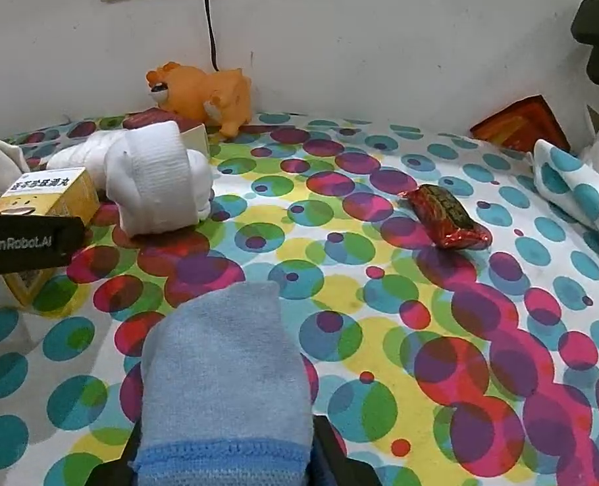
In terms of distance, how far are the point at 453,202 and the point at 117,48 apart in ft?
0.944

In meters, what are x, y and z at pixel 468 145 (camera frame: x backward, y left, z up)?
(-0.300, -0.134, 0.081)

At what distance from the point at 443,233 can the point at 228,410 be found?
138 millimetres

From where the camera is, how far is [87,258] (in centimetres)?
18.8

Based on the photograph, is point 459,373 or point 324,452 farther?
point 459,373

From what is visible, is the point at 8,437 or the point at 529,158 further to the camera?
the point at 529,158

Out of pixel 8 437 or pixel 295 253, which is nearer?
pixel 8 437

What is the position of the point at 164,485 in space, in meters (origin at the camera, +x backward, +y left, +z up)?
(-0.073, 0.028, -0.052)

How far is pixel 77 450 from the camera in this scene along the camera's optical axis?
110mm

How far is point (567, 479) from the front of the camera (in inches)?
4.18

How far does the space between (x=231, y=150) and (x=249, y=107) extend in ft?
0.159

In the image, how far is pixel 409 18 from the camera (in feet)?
0.876

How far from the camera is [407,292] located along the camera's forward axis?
0.173 meters

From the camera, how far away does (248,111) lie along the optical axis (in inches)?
11.91

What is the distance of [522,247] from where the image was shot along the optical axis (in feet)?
0.670

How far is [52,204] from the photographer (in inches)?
6.94

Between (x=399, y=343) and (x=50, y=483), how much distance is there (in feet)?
0.449

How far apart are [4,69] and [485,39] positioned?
1.390ft

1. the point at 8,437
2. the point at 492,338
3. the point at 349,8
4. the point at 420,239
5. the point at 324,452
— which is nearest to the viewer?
the point at 324,452

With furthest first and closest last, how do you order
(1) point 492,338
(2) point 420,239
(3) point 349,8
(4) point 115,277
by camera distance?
1. (3) point 349,8
2. (2) point 420,239
3. (4) point 115,277
4. (1) point 492,338

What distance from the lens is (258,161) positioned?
0.861 feet

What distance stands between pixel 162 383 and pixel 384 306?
4.01 inches

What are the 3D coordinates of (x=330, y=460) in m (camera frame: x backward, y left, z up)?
(-0.085, -0.009, -0.049)
